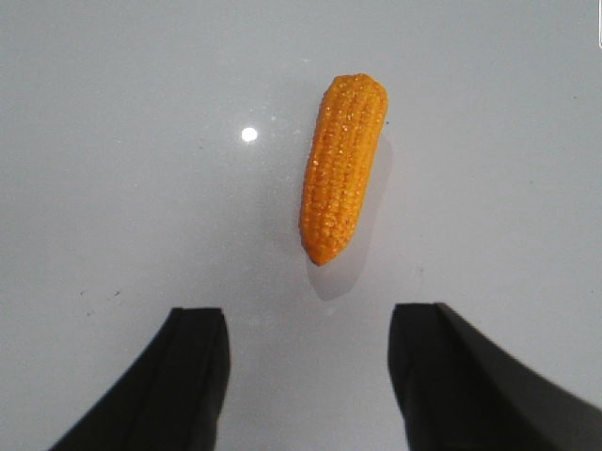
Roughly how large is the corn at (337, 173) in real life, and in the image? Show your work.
True size ≈ 13.3 cm
Edge pixels: (315, 262), (362, 74)
Size in pixels = √((362 − 315)² + (262 − 74)²) = 194 px
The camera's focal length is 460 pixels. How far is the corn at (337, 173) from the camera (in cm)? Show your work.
Distance = focal length × true size ÷ size in pixels = 460 × 13.3 ÷ 194 = 31.5 cm
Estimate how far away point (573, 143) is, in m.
0.342
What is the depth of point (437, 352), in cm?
9.2
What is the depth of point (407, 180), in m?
0.333
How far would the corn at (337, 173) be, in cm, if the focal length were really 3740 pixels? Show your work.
Distance = focal length × true size ÷ size in pixels = 3740 × 13.3 ÷ 194 = 256.4 cm
